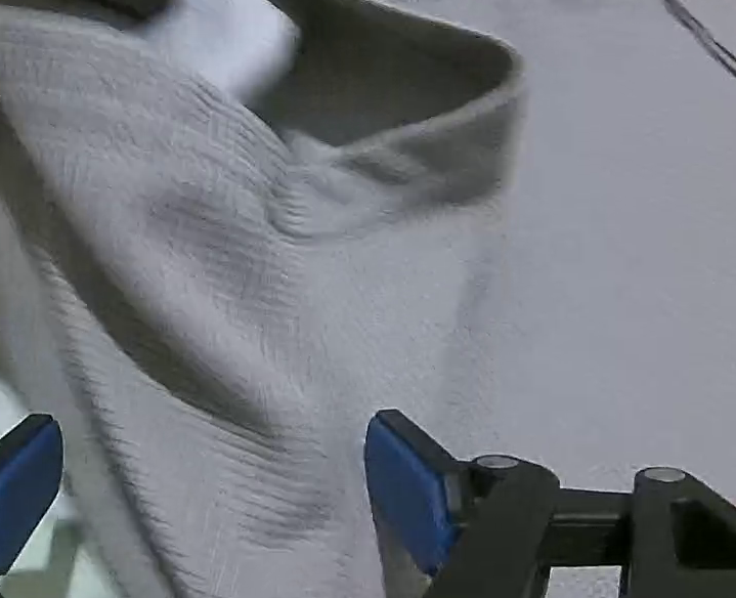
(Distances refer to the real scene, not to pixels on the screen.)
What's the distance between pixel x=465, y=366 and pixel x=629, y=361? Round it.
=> 0.05 m
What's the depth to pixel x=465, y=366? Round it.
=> 0.23 m
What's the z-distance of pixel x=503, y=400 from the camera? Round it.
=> 0.22 m
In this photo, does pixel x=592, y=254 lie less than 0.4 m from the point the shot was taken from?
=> Yes
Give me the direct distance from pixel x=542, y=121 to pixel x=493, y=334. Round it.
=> 0.11 m
